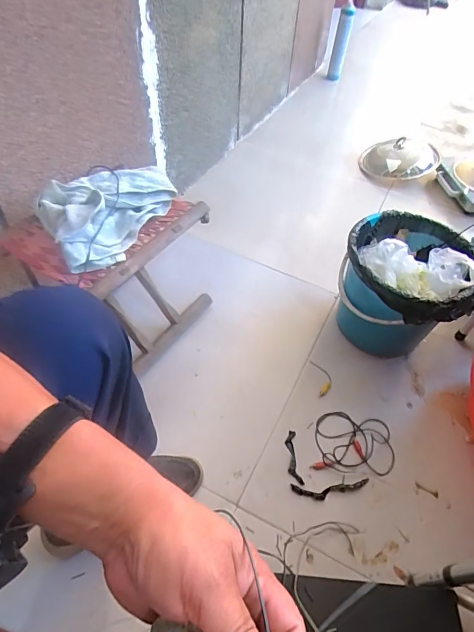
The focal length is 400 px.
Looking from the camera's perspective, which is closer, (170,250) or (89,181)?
(89,181)

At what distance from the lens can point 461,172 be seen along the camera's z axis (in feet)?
4.31

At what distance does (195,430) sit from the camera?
827 millimetres

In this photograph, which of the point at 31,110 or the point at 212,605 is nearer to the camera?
the point at 212,605

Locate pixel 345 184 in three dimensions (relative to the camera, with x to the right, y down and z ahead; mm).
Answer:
(394, -474, 1433)

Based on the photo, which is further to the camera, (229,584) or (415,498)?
(415,498)

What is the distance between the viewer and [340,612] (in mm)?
545

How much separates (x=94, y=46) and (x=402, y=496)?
3.458 feet

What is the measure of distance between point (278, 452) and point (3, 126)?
2.556 feet

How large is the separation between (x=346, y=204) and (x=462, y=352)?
701 millimetres

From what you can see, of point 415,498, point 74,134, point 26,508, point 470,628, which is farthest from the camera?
point 74,134

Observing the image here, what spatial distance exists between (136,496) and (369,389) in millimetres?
726

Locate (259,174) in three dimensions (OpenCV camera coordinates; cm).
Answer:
(8.5, -52.6, 149.0)

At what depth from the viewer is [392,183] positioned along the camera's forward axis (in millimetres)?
1311

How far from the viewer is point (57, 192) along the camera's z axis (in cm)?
71.8

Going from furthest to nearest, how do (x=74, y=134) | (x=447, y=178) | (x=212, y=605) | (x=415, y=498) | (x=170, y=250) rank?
(x=447, y=178) > (x=170, y=250) > (x=74, y=134) > (x=415, y=498) > (x=212, y=605)

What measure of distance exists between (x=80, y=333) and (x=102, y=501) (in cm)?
14.9

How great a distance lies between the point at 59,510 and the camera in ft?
0.82

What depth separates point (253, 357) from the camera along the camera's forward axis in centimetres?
94.3

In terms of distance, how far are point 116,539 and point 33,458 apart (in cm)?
7.1

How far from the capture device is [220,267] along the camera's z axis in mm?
1096

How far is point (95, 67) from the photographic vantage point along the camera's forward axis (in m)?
0.82

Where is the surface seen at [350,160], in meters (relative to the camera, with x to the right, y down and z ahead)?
(0.404, -0.554, 1.410)
